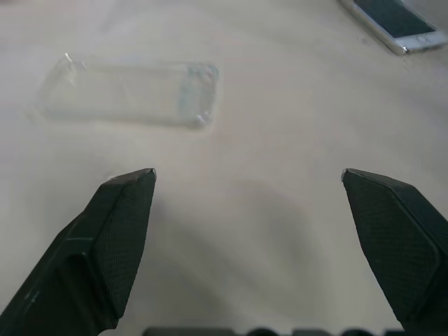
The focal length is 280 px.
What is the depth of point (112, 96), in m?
0.184
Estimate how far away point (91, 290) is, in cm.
6.2
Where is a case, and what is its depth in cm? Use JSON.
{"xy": [129, 92], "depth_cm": 18.7}
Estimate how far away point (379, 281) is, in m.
0.077
